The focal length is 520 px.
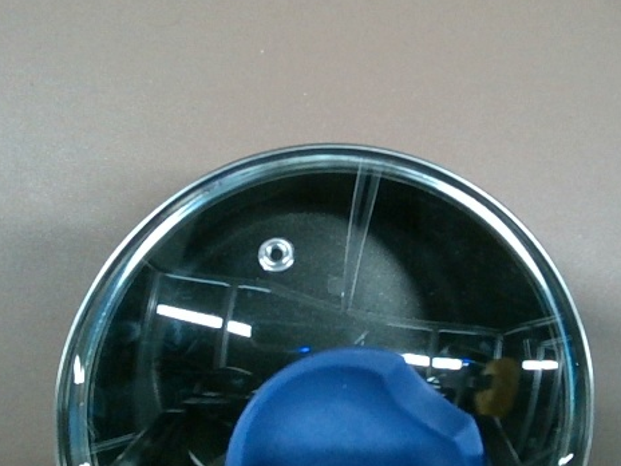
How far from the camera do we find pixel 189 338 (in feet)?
0.638

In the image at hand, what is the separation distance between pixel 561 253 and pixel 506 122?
0.241 feet

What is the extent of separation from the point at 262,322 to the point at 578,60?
0.211m

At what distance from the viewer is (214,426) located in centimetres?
17.9

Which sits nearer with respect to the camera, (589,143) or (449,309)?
(449,309)

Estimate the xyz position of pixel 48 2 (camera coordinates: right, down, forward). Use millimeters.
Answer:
(-118, -105, 250)

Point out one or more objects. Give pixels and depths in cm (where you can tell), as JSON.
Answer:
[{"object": "blue knob", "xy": [355, 461], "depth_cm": 12.0}, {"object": "glass lid", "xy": [331, 312]}]

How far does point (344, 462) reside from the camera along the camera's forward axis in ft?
0.396

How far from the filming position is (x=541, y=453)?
17.1 cm

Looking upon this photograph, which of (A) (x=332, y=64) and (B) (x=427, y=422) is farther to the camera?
(A) (x=332, y=64)

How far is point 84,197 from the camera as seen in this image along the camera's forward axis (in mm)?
245

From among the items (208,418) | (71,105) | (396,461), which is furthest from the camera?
(71,105)

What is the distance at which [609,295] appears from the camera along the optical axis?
10.07 inches

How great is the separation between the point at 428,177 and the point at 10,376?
7.88 inches

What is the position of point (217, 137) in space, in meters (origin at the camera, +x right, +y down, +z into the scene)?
(-0.043, -0.045, 0.250)

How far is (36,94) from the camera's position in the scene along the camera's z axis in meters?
0.247

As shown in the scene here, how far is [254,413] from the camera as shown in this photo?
0.122 m

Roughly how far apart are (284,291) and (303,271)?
0.012 m
